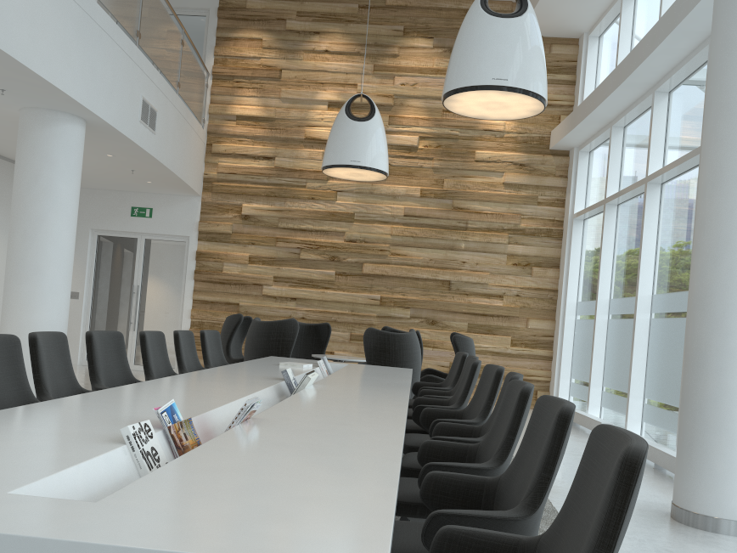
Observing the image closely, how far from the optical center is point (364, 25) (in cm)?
1297

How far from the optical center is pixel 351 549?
1.44 metres

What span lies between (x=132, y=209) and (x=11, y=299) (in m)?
5.57

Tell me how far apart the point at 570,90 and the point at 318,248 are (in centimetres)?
491

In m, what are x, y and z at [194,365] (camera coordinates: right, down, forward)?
(-1.56, 0.80, 6.76)

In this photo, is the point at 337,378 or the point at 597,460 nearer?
the point at 597,460

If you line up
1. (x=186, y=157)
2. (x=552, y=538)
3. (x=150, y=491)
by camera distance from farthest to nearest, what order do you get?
(x=186, y=157)
(x=552, y=538)
(x=150, y=491)

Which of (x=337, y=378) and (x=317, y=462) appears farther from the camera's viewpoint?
(x=337, y=378)

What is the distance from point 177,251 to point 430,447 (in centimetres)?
1025

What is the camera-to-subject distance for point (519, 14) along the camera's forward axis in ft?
20.2

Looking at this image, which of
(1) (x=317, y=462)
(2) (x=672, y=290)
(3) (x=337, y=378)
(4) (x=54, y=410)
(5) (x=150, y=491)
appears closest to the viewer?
(5) (x=150, y=491)

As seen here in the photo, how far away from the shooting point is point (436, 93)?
41.9 ft

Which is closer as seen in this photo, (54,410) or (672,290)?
(54,410)

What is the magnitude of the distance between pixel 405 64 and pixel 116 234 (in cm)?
578

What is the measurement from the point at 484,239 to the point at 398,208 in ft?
4.98

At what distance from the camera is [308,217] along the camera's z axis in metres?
12.8

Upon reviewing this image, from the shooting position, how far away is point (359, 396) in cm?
445

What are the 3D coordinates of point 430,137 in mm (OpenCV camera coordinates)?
(1046, -2324, 12731)

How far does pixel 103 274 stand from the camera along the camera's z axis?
13.3 meters

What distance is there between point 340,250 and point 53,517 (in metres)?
11.3

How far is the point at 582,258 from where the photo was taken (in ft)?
39.3

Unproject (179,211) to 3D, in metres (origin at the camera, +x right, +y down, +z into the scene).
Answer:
(-3.26, -1.11, 13.12)

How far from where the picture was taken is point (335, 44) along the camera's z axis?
13.0 metres
